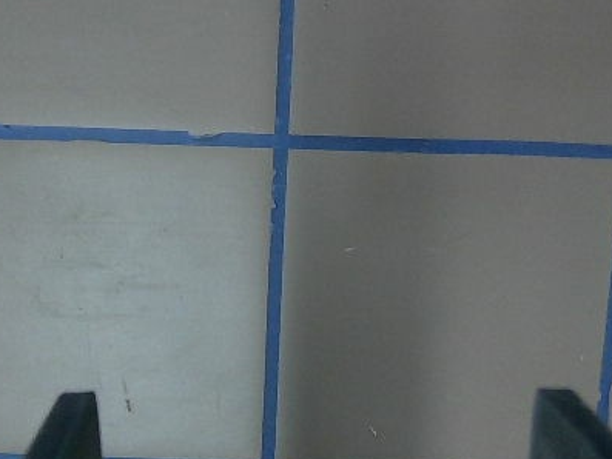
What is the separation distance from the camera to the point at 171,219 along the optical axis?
0.498 metres

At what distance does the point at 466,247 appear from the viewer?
1.676ft

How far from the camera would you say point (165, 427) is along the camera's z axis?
51.7 centimetres

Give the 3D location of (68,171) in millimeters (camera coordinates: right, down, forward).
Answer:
(-164, -40, 491)

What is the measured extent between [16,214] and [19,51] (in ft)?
0.367

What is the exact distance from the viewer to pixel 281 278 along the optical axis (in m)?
0.507

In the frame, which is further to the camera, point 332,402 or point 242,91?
point 332,402

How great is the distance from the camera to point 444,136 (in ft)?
1.641

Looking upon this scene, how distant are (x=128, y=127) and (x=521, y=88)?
0.269m

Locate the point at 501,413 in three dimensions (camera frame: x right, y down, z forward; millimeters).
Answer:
(140, 133, 528)

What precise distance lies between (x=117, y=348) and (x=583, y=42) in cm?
38.4

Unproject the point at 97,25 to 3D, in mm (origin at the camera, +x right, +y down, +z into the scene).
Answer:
(-140, -138, 479)

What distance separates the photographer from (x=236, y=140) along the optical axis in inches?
19.43

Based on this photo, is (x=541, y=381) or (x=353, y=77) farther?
(x=541, y=381)

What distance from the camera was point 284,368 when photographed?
516mm

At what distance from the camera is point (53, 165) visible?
490mm

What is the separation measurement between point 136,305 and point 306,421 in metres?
0.148

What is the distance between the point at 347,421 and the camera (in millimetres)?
523

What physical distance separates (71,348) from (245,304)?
0.423ft

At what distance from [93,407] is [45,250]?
15.24 inches
